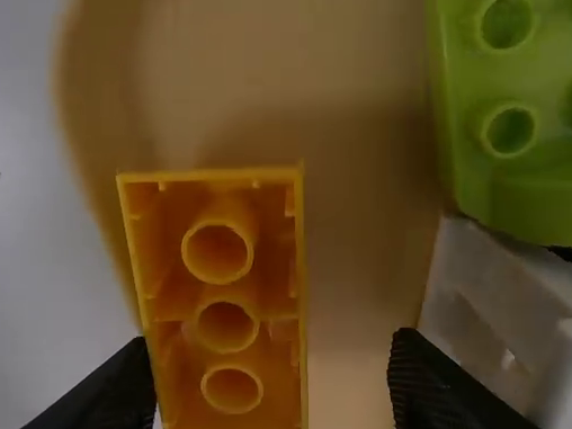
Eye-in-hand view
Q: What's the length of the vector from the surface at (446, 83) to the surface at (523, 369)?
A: 50 mm.
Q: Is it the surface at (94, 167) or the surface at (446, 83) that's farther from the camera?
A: The surface at (94, 167).
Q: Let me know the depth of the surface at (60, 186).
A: 107 mm.
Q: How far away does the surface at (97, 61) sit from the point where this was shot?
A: 94 mm.
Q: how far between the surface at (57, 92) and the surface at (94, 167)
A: 19 mm.
